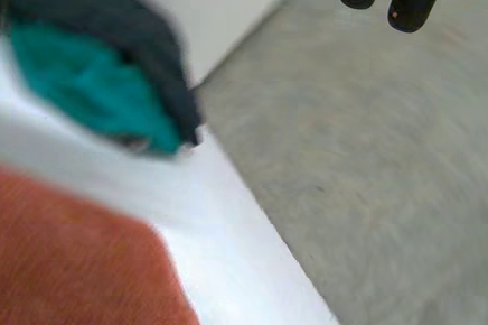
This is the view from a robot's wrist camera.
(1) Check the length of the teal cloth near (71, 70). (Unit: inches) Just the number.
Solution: 8.9
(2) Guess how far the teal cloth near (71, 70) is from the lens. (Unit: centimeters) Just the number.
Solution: 45.1
